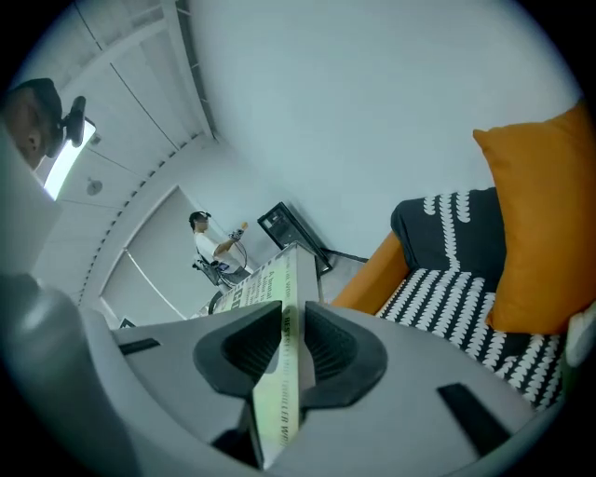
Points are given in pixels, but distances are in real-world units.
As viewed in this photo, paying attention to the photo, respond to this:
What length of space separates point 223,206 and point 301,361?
2239 mm

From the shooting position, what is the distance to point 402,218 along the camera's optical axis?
45.2cm

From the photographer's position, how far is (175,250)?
71.82 inches

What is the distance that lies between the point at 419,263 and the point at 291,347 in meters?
0.605

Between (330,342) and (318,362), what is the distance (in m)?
0.030

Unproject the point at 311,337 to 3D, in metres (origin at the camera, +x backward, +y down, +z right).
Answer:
(-0.096, 0.079, 0.010)

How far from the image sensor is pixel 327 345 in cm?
8.0

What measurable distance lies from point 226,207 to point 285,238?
111.1 cm

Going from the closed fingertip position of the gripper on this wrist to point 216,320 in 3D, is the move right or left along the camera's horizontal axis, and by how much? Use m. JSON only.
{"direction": "left", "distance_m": 0.043}

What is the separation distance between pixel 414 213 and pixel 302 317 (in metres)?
0.512

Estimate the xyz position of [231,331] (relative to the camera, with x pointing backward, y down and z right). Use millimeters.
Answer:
(-62, 50, -36)

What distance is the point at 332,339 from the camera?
7.6cm

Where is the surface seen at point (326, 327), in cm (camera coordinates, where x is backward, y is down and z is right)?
(-8.2, 6.0, 1.8)

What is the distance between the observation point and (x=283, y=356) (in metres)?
0.094

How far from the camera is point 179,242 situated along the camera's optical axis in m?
1.838

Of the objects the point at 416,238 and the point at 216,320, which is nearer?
the point at 216,320

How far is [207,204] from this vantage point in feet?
6.271

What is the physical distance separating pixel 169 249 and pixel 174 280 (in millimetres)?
530

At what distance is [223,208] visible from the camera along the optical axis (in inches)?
76.68

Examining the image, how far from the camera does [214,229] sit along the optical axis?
195.3 cm

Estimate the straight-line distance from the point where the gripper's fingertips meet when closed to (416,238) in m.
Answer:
0.545
